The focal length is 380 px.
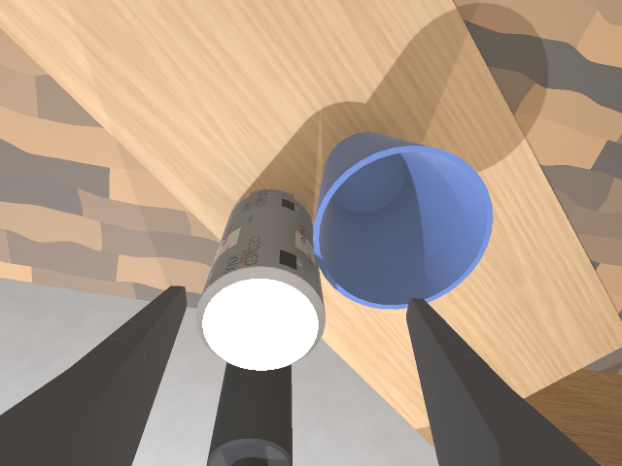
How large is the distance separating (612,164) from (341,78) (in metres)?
0.224

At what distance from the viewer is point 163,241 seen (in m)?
0.305

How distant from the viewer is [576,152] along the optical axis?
291mm

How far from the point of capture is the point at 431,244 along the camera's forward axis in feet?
0.779

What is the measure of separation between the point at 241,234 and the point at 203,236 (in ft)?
0.317

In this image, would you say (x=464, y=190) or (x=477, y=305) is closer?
(x=464, y=190)

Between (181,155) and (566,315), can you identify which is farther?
(566,315)

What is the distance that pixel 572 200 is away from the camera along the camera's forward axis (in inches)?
12.15

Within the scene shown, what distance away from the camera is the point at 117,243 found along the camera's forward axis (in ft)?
0.994

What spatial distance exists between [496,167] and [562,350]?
0.709 feet

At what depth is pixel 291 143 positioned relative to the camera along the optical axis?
275mm

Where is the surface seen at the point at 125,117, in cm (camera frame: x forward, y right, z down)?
(26.1, -12.7, -7.9)

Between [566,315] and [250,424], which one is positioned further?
[250,424]

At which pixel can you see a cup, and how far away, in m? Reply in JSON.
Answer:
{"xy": [398, 220], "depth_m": 0.274}

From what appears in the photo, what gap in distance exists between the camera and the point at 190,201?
0.290 m

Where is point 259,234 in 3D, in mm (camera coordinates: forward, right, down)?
(214, -29, 1)

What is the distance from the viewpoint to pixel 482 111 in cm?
27.2

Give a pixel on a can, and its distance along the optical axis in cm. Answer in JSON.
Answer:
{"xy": [263, 285], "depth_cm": 18.2}

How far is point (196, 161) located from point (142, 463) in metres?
0.503
